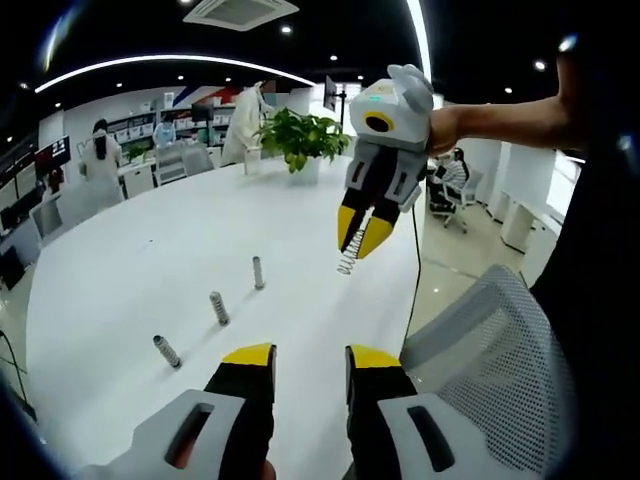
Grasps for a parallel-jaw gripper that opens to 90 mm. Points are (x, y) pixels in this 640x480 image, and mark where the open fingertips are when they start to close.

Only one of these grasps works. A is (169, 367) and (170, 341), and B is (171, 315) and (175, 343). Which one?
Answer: A

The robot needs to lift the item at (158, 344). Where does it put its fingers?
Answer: [[153, 355], [186, 350]]

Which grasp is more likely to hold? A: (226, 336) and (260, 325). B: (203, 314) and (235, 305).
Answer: B

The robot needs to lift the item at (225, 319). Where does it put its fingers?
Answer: [[204, 313], [235, 306]]

